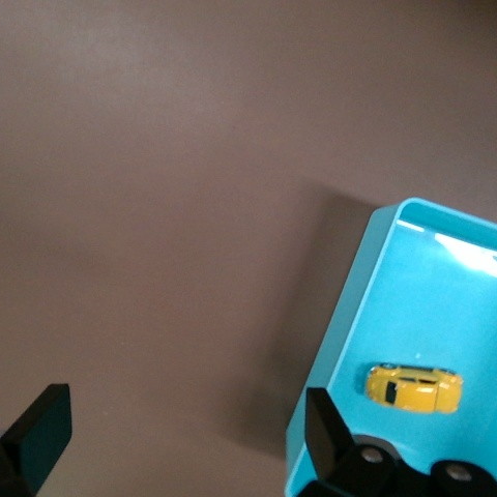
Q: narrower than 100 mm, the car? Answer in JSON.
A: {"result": true}
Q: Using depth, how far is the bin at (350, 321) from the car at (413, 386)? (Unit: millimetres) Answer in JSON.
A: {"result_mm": 136}
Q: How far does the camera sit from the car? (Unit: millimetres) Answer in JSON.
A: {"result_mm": 440}
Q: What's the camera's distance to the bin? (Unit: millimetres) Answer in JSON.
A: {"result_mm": 382}
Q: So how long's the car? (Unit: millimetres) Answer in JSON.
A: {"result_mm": 104}
